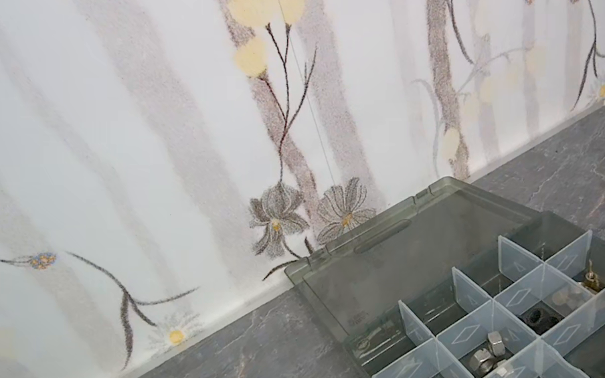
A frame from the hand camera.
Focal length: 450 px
How far apart are the sorted silver nuts at column 484, row 359 and the surface at column 285, row 172 in real space, point to point?

About 33.2 centimetres

Tell me how far into the scene the surface at column 229, row 176 sits, measured from the camera.

About 57.6 centimetres

Can you tell if the sorted silver nuts at column 484, row 359 is closer to the camera than the surface at column 320, row 241? (Y/N)

Y

is the surface at column 29, row 47 behind the surface at column 285, row 172 depth-wise
(Y/N)

N

I want to know how far the surface at column 516, row 371 is from the camera.

About 36.8 centimetres

Please tell me the depth of the surface at column 102, row 123 as seen from the camera.

About 50.5 centimetres

How far away from the viewer does the surface at column 67, row 209 sit?

About 51.9 centimetres

